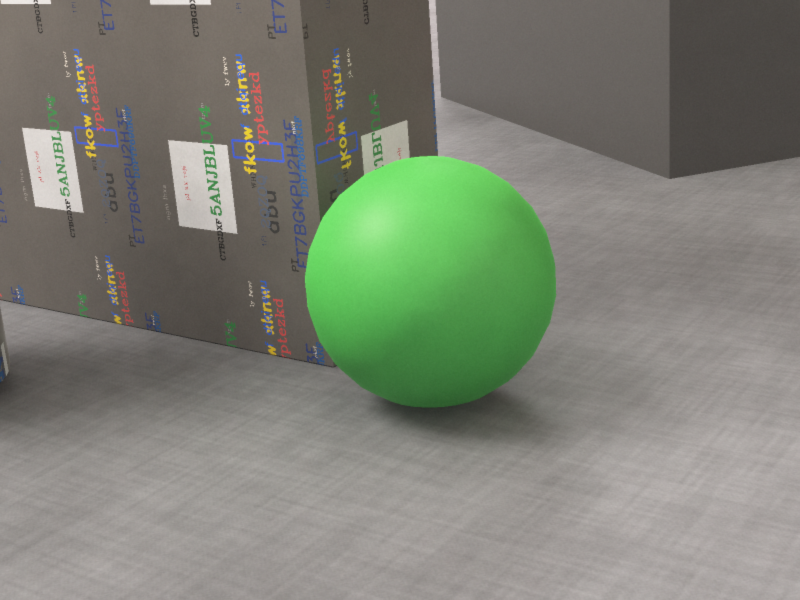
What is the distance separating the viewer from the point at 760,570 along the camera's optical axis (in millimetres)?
257

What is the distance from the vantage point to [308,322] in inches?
14.78

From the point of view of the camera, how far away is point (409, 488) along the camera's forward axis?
0.987 feet

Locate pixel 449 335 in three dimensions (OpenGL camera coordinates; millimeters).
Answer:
(12, -9, -309)

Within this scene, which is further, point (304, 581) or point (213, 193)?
point (213, 193)

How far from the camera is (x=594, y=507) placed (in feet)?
0.938

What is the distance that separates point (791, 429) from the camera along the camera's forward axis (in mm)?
316

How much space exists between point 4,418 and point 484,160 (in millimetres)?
319

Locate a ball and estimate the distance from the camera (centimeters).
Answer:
(430, 282), 30.6 centimeters

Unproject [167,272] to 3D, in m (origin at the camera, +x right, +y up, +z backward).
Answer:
(-0.074, 0.009, -0.404)

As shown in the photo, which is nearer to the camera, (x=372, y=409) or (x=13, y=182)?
(x=372, y=409)

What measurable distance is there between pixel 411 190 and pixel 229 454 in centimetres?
8.2

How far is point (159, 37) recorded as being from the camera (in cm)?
37.4

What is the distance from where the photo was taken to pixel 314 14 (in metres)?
0.347

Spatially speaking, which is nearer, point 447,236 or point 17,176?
point 447,236

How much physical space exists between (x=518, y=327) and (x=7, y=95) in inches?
8.09

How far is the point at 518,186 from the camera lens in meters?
0.566

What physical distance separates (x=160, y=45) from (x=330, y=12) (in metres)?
0.057
